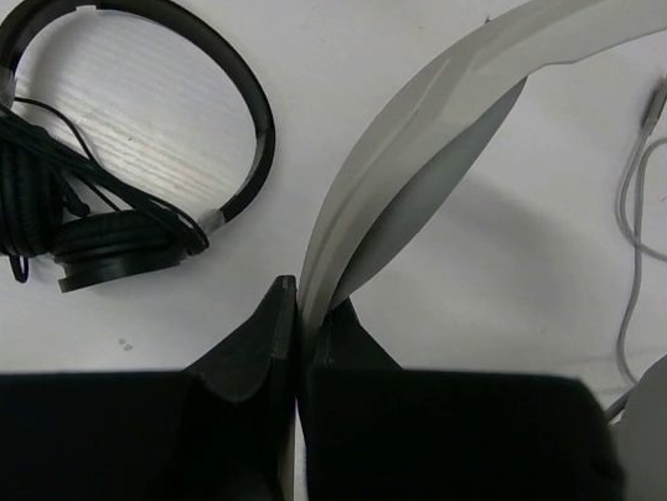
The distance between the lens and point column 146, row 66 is 294 millimetres.
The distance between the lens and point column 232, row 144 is 311 millimetres.
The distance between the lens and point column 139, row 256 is 243 millimetres.
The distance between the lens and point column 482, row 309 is 372 millimetres.
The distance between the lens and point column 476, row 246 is 367 millimetres.
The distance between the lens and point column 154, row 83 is 296 millimetres.
